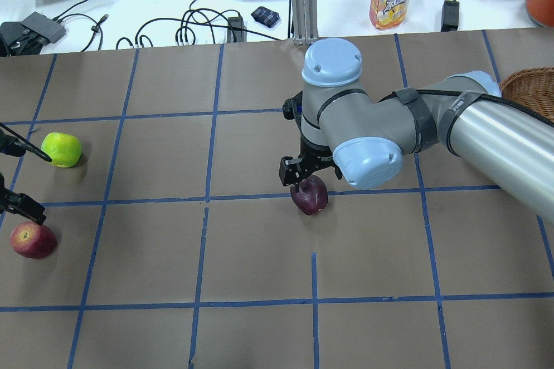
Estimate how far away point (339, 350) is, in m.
0.745
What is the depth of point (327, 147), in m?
0.628
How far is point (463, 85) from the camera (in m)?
0.479
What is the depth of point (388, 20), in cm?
115.3
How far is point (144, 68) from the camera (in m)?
1.070
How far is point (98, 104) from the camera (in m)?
1.035
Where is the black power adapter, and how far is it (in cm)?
(237, 30), 117.2 cm
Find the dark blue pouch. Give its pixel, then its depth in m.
(266, 17), 1.209 m
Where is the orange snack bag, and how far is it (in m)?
(383, 14), 1.144 m
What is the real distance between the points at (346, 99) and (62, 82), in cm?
94.1
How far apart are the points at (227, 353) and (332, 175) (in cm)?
44.1
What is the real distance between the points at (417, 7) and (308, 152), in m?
0.853
